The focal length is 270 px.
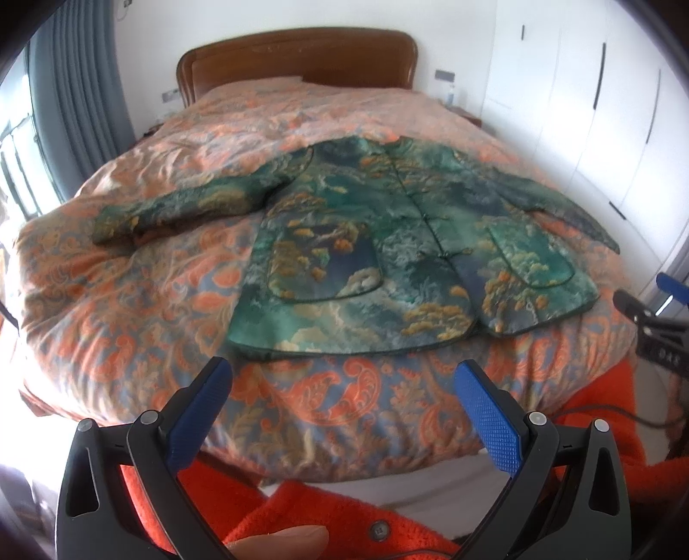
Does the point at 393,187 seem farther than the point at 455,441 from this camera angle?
Yes

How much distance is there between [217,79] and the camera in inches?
51.33

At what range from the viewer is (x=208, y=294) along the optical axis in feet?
1.098

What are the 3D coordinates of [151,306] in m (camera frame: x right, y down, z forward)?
(-0.274, 0.030, 0.316)

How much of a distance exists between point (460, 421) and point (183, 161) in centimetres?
88.7

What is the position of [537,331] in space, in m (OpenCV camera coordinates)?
(0.270, 0.063, 0.286)

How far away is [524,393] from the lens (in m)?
0.264

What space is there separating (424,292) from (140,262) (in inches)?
18.12

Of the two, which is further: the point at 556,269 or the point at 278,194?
the point at 278,194

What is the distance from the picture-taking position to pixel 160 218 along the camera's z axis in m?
0.406

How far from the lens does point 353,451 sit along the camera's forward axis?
0.785ft

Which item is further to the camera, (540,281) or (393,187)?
(393,187)

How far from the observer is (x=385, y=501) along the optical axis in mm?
563

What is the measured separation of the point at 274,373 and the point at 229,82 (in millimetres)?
2004

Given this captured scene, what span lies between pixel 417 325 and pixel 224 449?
249mm

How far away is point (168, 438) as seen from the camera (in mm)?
59

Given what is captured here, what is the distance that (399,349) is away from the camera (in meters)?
0.256
